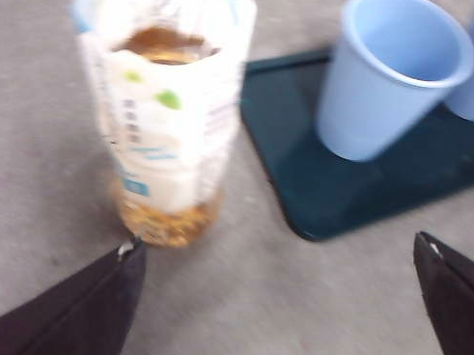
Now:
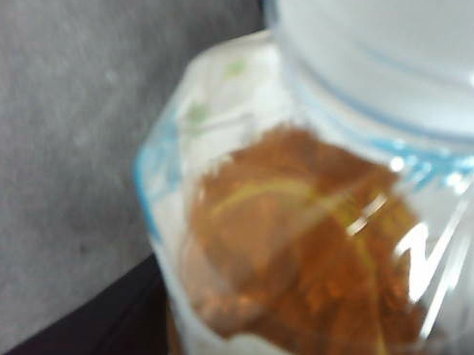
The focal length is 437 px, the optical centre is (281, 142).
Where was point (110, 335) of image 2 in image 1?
on the gripper
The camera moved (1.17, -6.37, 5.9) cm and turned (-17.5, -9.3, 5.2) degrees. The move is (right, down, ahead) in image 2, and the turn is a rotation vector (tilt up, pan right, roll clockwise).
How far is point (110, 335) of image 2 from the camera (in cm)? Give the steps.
Match in image 1: it moves with the camera, so can't triangulate
Estimated depth ≈ 7.8 cm
